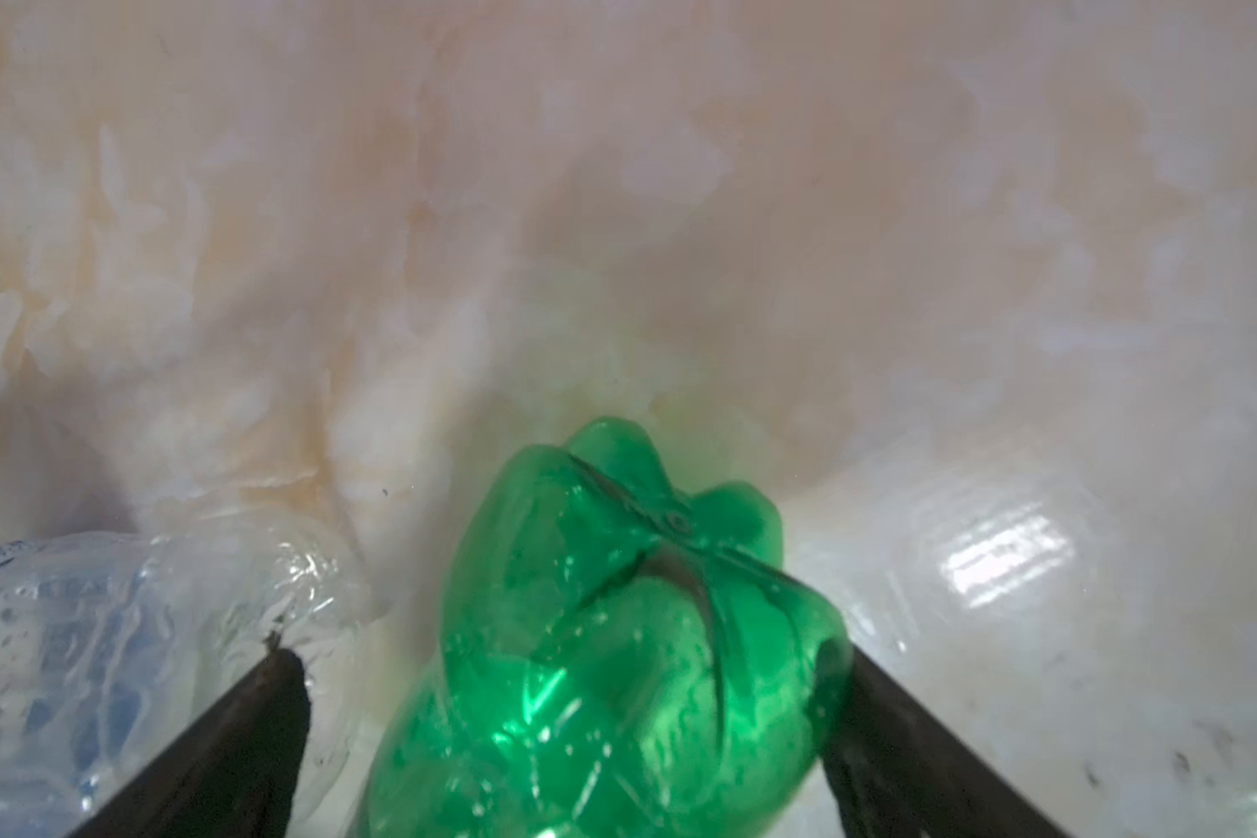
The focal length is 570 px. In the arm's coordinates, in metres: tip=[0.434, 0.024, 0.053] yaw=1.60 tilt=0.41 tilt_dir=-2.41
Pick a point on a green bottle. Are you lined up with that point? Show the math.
Green bottle: pixel (611, 723)
Where the gripper would land: (550, 672)
Gap right in the image ≈ 0.013 m
Gap up in the image ≈ 0.006 m (measured in the arm's xy plane; from this camera angle, the point appears below the landing spot)
Image right, in the arm's axes = (cos(yaw), sin(yaw)) = (cos(1.60), sin(1.60)) = (-0.029, 1.000)
Image up, in the arm's axes = (-sin(yaw), cos(yaw)) = (-1.000, -0.029)
Move = gap right × image right + gap up × image up = 0.013 × (-0.029, 1.000) + 0.006 × (-1.000, -0.029) = (-0.006, 0.013) m
Target = tip + move = (0.434, 0.024) + (-0.006, 0.013) = (0.428, 0.037) m
Length of the move = √((-0.006)² + 0.013²) = 0.014 m
Lined up (within 0.02 m)? 0.014 < 0.02, so yes
